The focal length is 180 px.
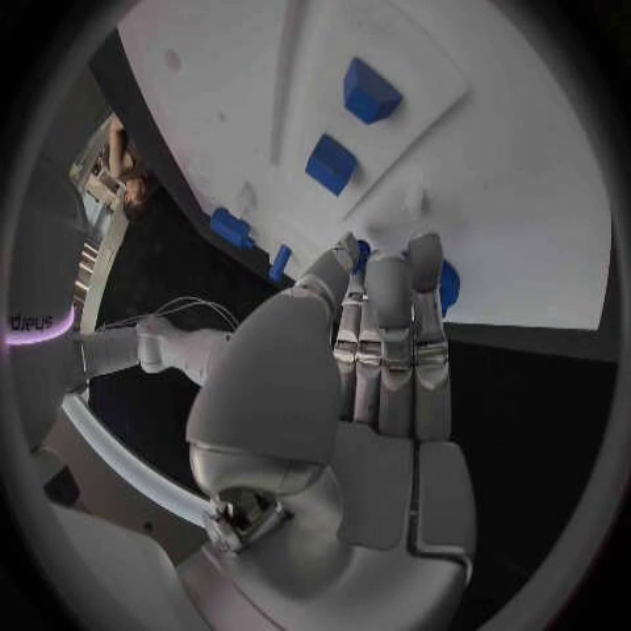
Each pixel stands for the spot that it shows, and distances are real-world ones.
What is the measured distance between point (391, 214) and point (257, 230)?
20.4cm

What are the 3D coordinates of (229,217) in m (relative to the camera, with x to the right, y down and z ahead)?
(-0.129, -0.114, 0.226)

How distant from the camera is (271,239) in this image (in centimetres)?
24.9

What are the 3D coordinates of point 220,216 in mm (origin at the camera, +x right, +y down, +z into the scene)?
(-143, -116, 223)

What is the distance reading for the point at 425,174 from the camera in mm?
71

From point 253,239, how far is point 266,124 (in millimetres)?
218

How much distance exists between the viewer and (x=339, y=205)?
12.1cm

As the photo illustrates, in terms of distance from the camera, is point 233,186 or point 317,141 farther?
point 233,186

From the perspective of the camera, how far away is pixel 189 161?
0.465 ft

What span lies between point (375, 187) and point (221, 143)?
12.6cm

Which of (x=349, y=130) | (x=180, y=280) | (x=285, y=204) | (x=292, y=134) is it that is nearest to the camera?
(x=349, y=130)

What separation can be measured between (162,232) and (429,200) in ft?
3.777

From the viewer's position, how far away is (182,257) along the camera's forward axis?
2.617ft

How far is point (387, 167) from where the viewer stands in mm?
74

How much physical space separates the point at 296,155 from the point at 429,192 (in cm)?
8.2

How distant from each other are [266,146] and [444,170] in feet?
0.359

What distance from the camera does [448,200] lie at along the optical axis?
7.4 cm

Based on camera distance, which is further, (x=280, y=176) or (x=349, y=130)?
(x=280, y=176)

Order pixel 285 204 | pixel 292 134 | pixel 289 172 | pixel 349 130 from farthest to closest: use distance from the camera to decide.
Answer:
pixel 285 204
pixel 289 172
pixel 292 134
pixel 349 130

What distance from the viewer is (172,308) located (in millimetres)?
781

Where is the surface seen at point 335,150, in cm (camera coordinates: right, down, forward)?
(0.9, -6.4, 7.3)

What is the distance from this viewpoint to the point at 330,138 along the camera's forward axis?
0.073 meters
